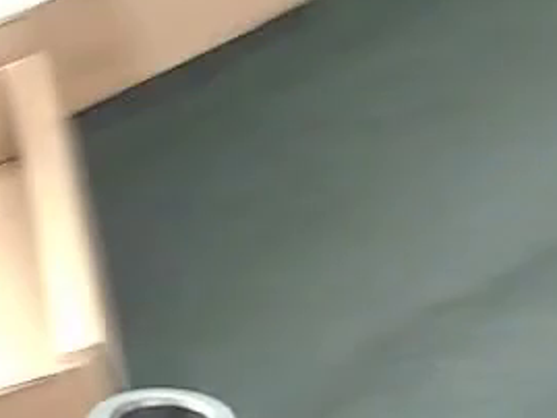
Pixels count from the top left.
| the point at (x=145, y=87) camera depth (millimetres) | 400 |
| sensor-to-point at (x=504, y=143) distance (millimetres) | 330 |
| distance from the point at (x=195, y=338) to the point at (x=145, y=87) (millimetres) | 146 |
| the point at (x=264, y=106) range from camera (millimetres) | 375 |
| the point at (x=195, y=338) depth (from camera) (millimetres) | 290 |
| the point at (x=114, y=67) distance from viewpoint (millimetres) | 387 |
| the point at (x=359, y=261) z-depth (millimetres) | 302 |
